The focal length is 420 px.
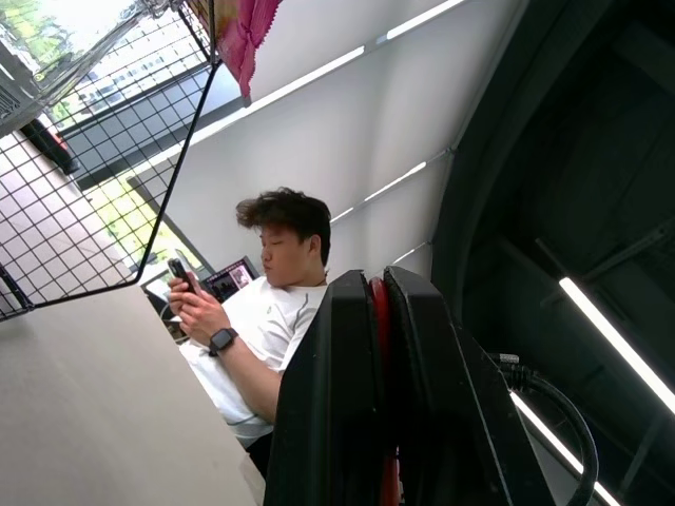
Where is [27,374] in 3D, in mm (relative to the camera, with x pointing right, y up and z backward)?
(-182, -69, -239)

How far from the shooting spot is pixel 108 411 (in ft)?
0.964

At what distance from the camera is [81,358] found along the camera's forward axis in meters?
0.307

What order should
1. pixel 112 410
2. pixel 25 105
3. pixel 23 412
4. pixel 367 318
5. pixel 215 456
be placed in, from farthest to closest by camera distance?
pixel 215 456 > pixel 112 410 > pixel 23 412 > pixel 25 105 > pixel 367 318

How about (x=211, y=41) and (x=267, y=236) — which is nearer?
(x=211, y=41)

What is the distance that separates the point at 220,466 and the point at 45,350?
0.252m

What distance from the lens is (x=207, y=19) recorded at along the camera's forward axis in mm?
251

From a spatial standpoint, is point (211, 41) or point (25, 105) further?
point (211, 41)

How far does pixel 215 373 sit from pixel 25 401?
0.718 meters

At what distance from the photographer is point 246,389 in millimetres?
889

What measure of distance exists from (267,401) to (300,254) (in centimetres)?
33.1

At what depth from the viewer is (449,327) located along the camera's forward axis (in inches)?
2.75

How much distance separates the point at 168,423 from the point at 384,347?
0.372 metres

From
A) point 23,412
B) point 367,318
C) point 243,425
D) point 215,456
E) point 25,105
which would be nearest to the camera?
point 367,318

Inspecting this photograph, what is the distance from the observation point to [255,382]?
0.887 meters

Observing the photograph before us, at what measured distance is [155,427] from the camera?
350 millimetres

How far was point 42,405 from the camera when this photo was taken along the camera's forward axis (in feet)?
0.770

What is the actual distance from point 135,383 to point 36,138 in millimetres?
398

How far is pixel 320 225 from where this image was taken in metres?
0.992

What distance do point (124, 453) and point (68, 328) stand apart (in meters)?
0.108

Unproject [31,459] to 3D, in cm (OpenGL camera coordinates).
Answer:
(-15.1, -9.9, -20.1)

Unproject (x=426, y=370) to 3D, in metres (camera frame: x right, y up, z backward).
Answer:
(0.013, -0.017, -0.062)
